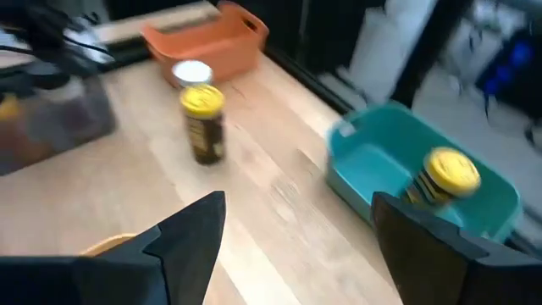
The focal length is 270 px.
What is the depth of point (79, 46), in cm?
47.7
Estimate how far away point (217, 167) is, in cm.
39.6
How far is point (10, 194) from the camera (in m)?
0.346
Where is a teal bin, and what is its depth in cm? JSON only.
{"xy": [383, 140], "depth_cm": 41.7}
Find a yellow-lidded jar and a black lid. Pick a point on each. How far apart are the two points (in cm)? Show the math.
Yellow-lidded jar: at (201, 97), depth ~ 32.8 cm
Black lid: at (49, 77), depth ~ 33.1 cm
Gap in the image plane ~ 18.9 cm
Depth gap = 33.1 - 32.8 = 0.3 cm
Total distance = sqrt(gap in the image plane**2 + depth gap**2) = sqrt(18.9**2 + 0.3**2) = 18.9 cm
